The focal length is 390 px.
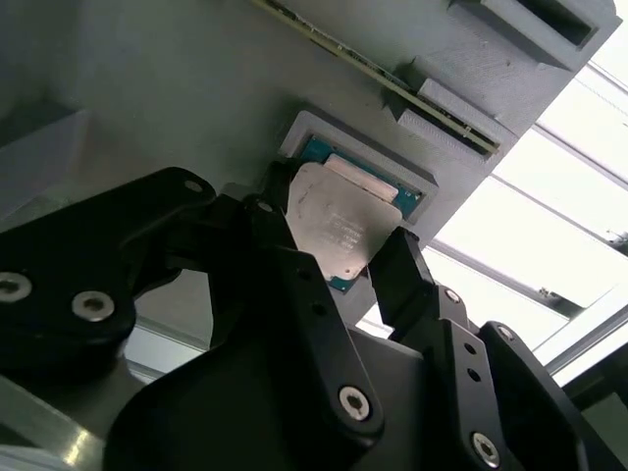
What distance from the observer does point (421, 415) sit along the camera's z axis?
7.7 centimetres

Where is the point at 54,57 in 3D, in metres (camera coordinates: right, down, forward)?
(-0.089, -0.060, 0.132)

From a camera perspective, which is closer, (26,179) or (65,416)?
(65,416)

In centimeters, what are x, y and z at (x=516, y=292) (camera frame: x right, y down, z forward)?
(9.9, 2.9, 18.7)

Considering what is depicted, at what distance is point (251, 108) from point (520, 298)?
154 mm

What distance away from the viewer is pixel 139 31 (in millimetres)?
127

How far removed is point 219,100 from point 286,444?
0.376ft

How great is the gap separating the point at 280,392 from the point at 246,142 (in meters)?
0.100

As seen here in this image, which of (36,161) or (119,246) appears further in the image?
(36,161)

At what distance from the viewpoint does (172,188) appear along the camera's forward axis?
10.2 cm

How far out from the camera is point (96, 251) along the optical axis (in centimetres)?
7.3

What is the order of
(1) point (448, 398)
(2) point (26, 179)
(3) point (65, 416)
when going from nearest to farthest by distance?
(3) point (65, 416)
(1) point (448, 398)
(2) point (26, 179)

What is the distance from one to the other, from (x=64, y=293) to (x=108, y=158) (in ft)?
0.345

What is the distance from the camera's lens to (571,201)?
0.161 meters

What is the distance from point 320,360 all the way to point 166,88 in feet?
0.371

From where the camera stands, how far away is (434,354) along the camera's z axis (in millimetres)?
93

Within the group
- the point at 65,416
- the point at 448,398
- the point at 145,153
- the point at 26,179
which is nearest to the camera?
the point at 65,416

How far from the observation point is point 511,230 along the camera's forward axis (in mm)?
168

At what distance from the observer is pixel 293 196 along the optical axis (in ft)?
0.467

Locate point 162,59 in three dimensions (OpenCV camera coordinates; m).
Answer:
(-0.051, -0.059, 0.131)

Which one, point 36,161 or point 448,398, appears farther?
point 36,161

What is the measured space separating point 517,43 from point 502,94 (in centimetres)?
1.7

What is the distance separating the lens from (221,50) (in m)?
0.129
